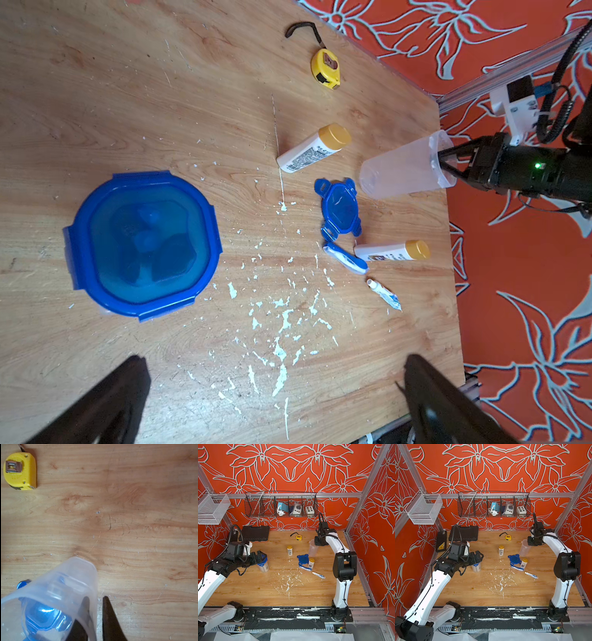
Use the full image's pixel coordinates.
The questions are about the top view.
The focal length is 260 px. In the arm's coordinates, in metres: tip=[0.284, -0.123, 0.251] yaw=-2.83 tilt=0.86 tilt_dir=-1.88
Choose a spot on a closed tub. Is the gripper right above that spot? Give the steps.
Closed tub: at (142, 242)
Where the gripper would land: (157, 306)
Offset right in the image ≈ -0.038 m
Offset up in the image ≈ 0.050 m
Image right, in the arm's axes = (cos(yaw), sin(yaw)) = (cos(-2.83), sin(-2.83)) = (-0.952, -0.307)
Image up, in the arm's axes = (-sin(yaw), cos(yaw)) = (0.307, -0.952)
Move = offset right × image right + offset up × image up = -0.038 × (-0.952, -0.307) + 0.050 × (0.307, -0.952) = (0.052, -0.036) m
Goal = tip + move = (0.284, -0.123) + (0.052, -0.036) = (0.336, -0.159) m
Distance to move = √(0.052² + (-0.036)²) = 0.063 m
Lined up (within 0.02 m)? 0.063 ≥ 0.02, so no
